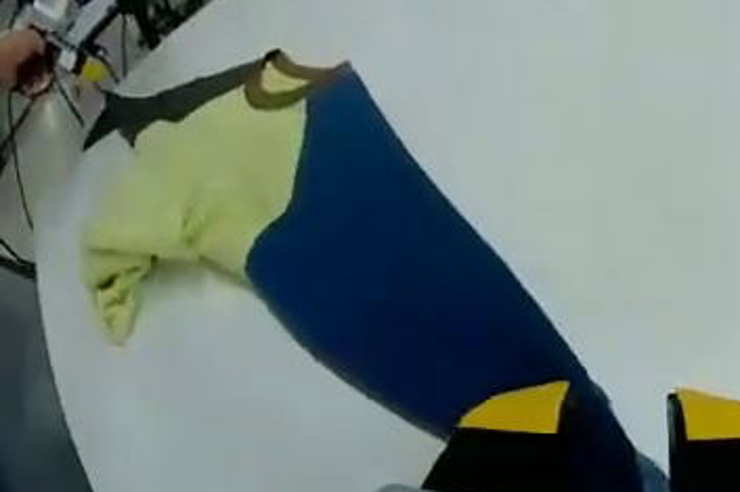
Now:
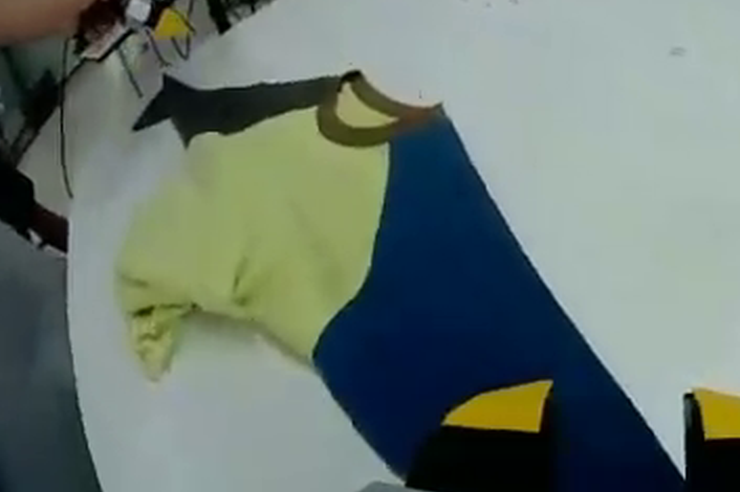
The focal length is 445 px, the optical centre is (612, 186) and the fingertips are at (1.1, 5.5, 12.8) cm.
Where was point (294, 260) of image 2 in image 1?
[230, 202]
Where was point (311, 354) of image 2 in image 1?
[244, 270]
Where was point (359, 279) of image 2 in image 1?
[284, 203]
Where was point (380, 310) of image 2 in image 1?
[307, 234]
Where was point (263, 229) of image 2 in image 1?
[203, 183]
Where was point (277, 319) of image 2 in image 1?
[220, 252]
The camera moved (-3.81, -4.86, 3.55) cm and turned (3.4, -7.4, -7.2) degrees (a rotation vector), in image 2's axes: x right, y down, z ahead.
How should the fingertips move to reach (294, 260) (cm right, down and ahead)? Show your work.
Same point in image 1: (230, 202)
Lens distortion: too large to triangulate
Estimated depth ≈ 21.3 cm
Right of the camera ≈ -19.0 cm
Down from the camera ≈ 4.4 cm
From the fingertips = (right, down, depth) - fingertips = (-19.0, 4.4, 21.3) - (1.1, 5.5, 12.8) = (-20.1, -1.1, 8.5) cm
Between the fingers? no
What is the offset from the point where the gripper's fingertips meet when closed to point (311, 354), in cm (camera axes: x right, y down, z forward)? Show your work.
Same point in image 1: (244, 270)
Lens distortion: too large to triangulate
Estimated depth ≈ 17.6 cm
Right of the camera ≈ -15.3 cm
Down from the camera ≈ 8.6 cm
From the fingertips = (right, down, depth) - fingertips = (-15.3, 8.6, 17.6) - (1.1, 5.5, 12.8) = (-16.4, 3.1, 4.8) cm
Between the fingers? no
